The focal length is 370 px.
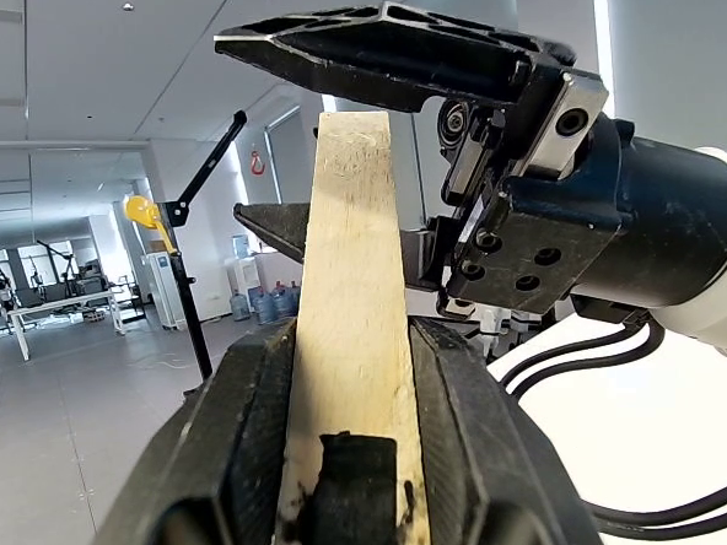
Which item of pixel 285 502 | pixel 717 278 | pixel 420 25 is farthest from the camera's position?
pixel 717 278

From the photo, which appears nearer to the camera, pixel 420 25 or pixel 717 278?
pixel 420 25

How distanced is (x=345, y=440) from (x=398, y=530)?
0.060 ft

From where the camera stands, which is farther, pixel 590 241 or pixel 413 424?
pixel 590 241

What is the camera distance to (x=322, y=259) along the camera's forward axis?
0.333 ft

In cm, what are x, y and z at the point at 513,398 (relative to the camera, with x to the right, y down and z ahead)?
(2.6, 2.2, 6.4)

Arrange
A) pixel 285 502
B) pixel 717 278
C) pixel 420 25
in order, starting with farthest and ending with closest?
pixel 717 278 → pixel 420 25 → pixel 285 502

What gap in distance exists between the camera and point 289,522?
0.215ft

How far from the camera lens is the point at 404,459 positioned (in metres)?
0.07

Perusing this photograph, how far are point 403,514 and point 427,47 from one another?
0.334ft

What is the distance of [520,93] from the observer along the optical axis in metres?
0.10

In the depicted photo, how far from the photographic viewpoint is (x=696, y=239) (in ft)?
0.40

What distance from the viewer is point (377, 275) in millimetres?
98

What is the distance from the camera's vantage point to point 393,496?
0.07m

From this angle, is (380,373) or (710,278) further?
(710,278)

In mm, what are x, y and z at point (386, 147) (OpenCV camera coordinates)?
(8, -44, 134)

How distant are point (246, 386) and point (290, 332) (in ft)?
0.08

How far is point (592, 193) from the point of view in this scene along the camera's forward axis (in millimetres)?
107

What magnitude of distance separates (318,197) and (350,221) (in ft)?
0.05

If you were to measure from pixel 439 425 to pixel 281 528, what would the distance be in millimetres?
35

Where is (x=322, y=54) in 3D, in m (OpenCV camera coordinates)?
(-0.010, -0.052, 0.093)

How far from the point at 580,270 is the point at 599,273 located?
0.01 meters

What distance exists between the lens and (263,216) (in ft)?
0.48
